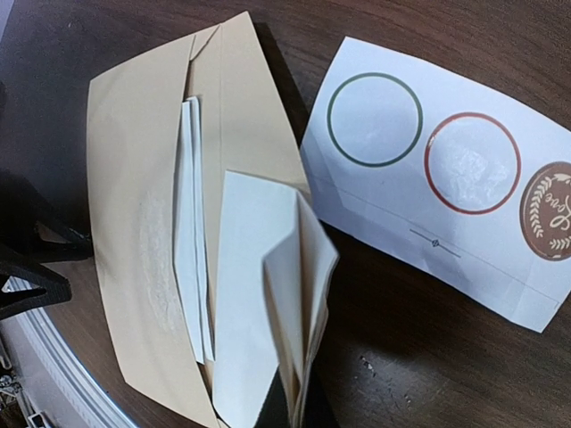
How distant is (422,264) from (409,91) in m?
0.06

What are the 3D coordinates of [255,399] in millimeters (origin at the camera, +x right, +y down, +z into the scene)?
(-16, 88, 122)

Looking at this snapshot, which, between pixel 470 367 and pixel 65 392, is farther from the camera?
pixel 65 392

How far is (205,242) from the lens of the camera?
0.13 metres

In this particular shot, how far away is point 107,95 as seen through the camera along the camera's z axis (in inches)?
5.95

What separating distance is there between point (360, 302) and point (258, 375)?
0.06m

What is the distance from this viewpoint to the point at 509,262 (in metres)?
0.08

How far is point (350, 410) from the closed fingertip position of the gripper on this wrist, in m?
0.05

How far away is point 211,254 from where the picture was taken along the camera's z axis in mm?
128

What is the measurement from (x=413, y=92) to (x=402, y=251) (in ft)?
0.18

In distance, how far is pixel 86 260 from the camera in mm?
181

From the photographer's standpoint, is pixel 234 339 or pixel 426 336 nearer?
pixel 426 336

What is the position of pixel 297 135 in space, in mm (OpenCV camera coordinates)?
(3, -28, 109)

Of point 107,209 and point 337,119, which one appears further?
point 107,209

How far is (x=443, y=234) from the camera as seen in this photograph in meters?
0.09

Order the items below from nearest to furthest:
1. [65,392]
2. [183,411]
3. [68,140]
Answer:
[183,411] < [68,140] < [65,392]

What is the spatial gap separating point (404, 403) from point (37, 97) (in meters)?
0.36

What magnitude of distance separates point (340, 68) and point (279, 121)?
0.098 ft

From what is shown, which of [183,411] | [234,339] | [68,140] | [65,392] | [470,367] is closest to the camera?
[470,367]

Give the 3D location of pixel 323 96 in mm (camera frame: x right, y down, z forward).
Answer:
(12, -41, 102)

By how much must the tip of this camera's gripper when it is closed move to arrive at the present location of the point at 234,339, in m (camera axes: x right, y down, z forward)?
(-0.026, 0.002, 0.032)

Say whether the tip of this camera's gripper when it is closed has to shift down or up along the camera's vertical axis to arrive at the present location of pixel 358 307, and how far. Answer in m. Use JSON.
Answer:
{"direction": "up", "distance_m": 0.019}

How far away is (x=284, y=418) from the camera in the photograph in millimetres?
60

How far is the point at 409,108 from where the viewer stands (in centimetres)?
9.0

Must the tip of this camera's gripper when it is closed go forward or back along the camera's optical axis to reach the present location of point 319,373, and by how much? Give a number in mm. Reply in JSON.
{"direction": "forward", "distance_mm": 25}

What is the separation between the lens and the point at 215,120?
0.12 m

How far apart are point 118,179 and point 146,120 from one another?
39 mm
